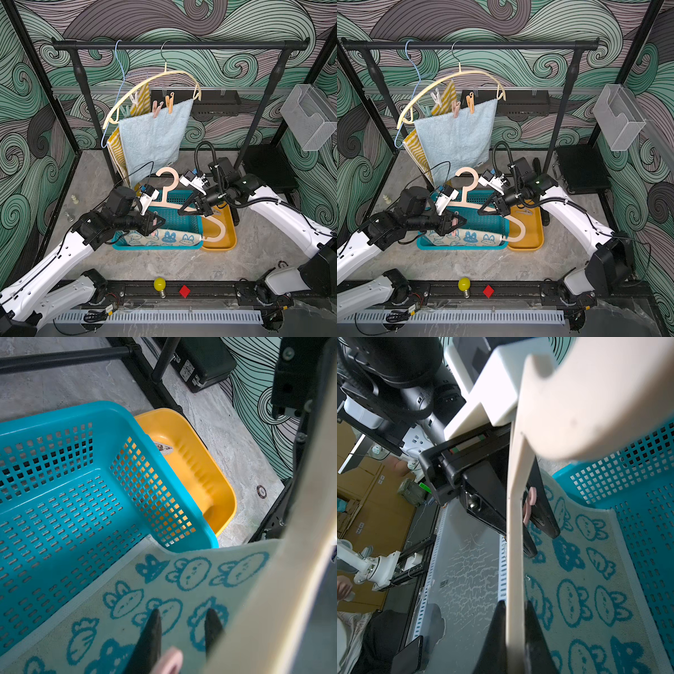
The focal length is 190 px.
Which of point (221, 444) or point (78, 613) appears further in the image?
point (221, 444)

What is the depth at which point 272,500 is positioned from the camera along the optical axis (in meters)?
0.564

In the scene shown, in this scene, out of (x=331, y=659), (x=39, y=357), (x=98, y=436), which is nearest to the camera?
(x=98, y=436)

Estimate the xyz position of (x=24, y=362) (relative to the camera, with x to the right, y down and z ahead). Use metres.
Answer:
(-0.225, -0.212, 0.323)

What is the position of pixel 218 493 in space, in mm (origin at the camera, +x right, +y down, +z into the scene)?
(115, -23, 417)

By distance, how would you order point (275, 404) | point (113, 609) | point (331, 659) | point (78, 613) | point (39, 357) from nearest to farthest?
point (275, 404) < point (113, 609) < point (78, 613) < point (39, 357) < point (331, 659)

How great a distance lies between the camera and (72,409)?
0.241 metres

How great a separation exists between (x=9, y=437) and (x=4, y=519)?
0.114m

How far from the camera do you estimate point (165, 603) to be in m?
0.180

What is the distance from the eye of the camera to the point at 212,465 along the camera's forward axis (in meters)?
0.398

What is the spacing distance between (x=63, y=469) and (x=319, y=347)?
30.7 cm

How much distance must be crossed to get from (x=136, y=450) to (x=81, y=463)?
0.298ft

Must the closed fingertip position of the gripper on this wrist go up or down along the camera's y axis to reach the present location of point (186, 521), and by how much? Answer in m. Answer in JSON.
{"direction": "up", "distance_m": 0.028}

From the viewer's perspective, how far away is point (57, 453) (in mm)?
264

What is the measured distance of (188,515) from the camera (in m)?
0.282

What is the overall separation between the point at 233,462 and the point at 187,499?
31.9 centimetres

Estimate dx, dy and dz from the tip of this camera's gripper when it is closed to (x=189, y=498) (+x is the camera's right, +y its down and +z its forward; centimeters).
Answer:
(2.4, -6.1, 18.6)

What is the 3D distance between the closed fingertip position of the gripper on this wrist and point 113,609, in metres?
0.171

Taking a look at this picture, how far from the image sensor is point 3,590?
243 mm

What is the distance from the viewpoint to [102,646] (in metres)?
0.190

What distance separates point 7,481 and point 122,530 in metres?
0.157

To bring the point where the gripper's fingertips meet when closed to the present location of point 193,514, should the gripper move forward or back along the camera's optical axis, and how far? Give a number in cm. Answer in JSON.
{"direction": "forward", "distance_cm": 18.3}

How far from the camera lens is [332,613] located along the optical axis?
524 millimetres

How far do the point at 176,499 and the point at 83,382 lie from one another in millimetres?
297

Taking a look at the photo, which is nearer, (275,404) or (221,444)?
(275,404)

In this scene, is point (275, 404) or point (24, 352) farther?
point (24, 352)

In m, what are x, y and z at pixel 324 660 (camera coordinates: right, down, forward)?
(0.408, 0.378, 0.450)
